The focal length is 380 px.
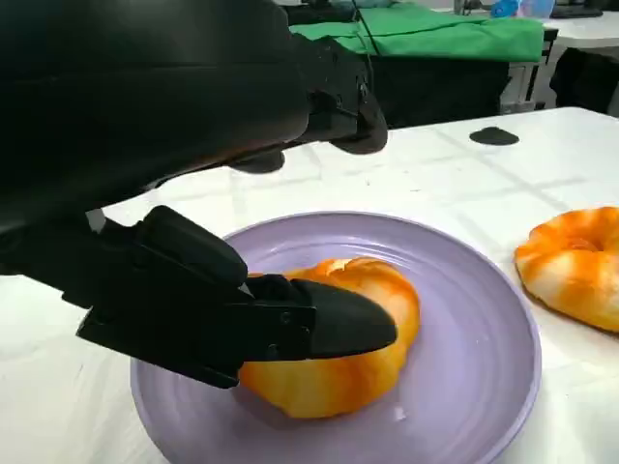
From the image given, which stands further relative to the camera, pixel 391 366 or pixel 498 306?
pixel 498 306

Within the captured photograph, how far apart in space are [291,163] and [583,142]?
372 millimetres

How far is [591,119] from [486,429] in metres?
0.581

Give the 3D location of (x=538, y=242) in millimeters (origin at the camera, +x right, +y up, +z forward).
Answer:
(156, -6, 263)

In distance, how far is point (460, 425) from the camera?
0.171 m

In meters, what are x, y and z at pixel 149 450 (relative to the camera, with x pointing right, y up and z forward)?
(-0.075, -0.100, 0.172)

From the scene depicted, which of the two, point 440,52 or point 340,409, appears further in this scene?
point 440,52

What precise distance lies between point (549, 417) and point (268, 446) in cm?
13.1

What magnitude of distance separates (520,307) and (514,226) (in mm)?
137

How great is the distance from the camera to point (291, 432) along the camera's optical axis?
172mm

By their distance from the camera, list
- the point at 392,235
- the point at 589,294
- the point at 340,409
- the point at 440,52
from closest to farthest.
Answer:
the point at 340,409, the point at 589,294, the point at 392,235, the point at 440,52

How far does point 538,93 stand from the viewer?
75.3cm

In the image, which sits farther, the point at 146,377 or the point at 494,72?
the point at 494,72

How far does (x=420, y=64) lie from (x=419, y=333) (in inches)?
24.54

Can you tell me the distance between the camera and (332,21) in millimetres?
923

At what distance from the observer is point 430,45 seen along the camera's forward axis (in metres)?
0.694

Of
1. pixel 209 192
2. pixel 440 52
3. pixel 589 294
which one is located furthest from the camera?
pixel 440 52

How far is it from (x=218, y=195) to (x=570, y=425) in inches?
13.13

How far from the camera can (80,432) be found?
180mm

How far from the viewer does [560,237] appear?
0.267 meters

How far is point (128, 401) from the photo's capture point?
0.193m

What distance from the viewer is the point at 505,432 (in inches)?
5.97

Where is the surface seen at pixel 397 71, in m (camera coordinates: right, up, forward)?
(0.154, 0.302, 0.702)
